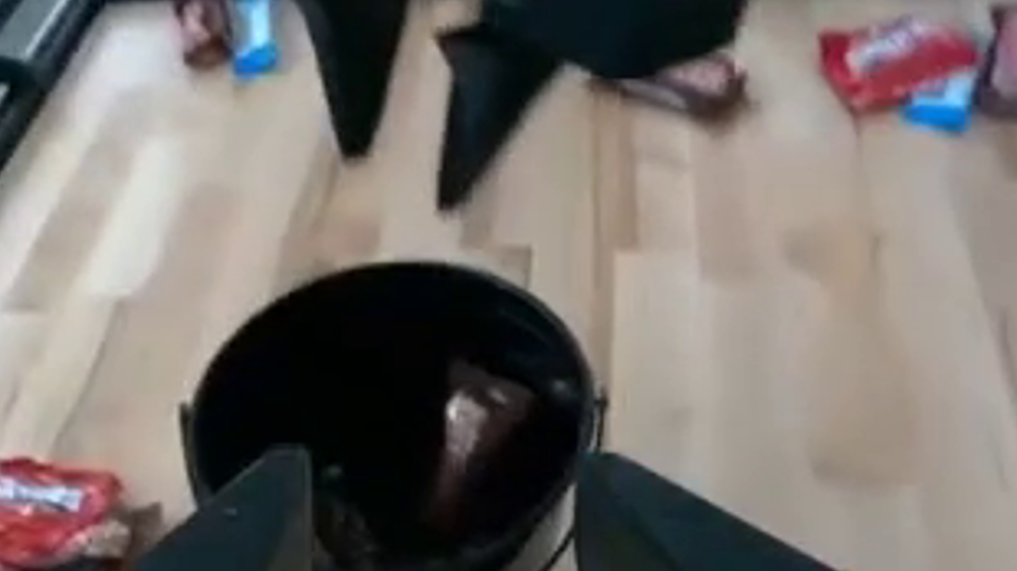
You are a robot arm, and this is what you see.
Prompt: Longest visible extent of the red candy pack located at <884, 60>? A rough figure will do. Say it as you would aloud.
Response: eighty-seven millimetres

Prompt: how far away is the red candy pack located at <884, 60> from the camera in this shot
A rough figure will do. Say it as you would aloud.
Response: six hundred forty-two millimetres

